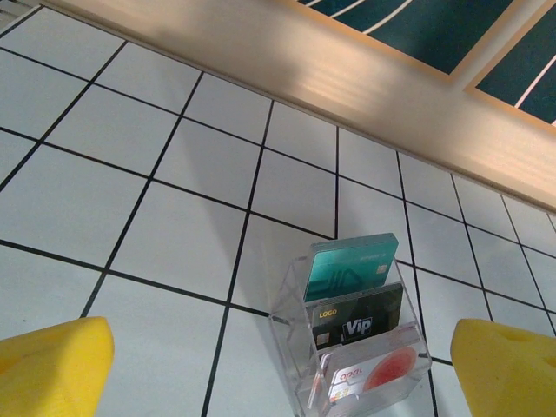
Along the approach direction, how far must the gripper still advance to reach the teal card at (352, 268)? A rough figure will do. 6 inches
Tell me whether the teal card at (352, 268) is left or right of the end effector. Right
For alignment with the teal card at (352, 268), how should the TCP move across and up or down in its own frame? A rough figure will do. 2 inches right and 4 inches down
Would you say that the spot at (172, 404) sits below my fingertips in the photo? Yes
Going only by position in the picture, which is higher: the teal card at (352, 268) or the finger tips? The teal card at (352, 268)
